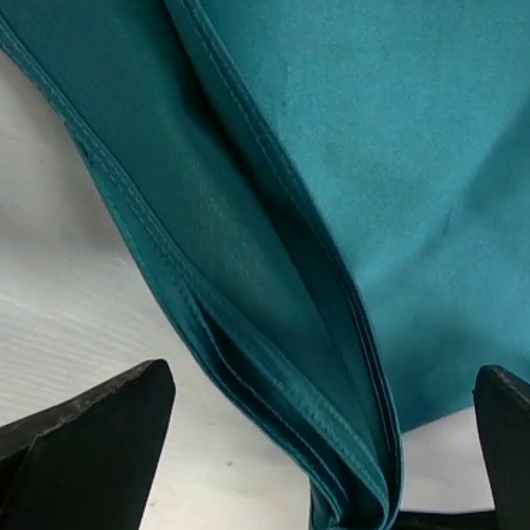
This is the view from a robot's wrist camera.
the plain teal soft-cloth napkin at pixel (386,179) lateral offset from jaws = Right: 2.1 cm
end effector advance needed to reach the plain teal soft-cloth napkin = 7.8 cm
